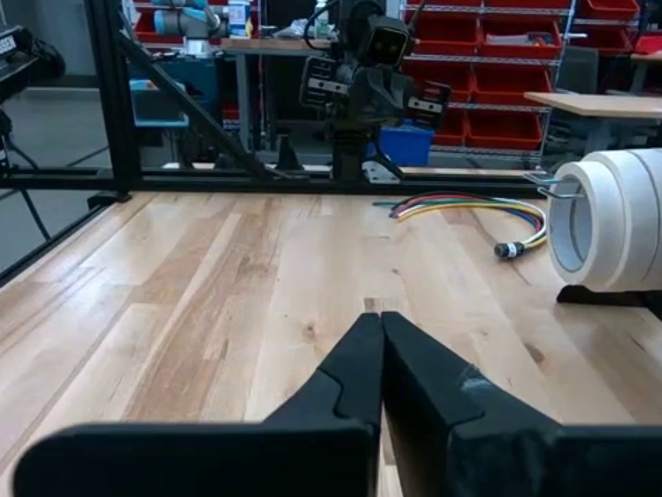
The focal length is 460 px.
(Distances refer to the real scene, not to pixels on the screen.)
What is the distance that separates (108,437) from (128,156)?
767 mm

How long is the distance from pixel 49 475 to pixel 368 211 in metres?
0.652

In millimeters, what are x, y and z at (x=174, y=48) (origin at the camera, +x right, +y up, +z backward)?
(-857, 1095, -2483)

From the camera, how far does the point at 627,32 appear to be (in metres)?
3.490

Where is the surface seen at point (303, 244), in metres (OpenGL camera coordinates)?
(-0.034, 0.004, -0.562)

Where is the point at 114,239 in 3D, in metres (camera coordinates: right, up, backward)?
(-0.269, 0.011, -0.564)

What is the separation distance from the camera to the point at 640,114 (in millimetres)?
2041

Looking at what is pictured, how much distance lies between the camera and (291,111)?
3.247 meters

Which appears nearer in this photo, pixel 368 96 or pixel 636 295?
pixel 636 295

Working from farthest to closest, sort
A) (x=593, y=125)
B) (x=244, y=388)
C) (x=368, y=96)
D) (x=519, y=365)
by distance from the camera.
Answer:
(x=593, y=125), (x=368, y=96), (x=519, y=365), (x=244, y=388)

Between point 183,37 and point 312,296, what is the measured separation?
2.462 meters

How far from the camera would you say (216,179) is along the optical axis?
29.68 inches

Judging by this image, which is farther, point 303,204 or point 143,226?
point 303,204

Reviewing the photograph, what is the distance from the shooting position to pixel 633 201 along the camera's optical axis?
319mm

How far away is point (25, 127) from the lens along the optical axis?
4.696m

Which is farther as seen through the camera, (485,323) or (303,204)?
(303,204)

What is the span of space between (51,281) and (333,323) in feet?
0.975

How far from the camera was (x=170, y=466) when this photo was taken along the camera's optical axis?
1.40 inches

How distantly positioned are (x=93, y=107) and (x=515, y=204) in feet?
18.902

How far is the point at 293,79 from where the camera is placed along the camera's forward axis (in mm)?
3122

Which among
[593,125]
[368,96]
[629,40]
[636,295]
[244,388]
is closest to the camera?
[244,388]

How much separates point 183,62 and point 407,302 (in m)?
2.300

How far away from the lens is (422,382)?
71mm
